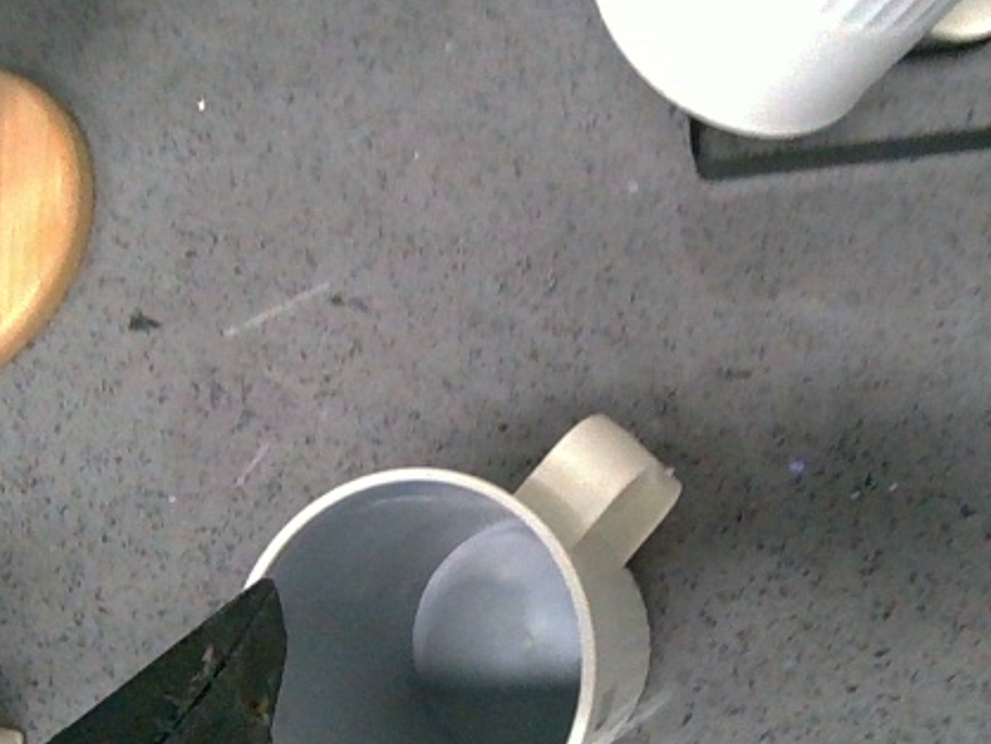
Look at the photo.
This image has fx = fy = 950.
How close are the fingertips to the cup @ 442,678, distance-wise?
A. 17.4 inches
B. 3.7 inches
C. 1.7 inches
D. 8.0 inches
D
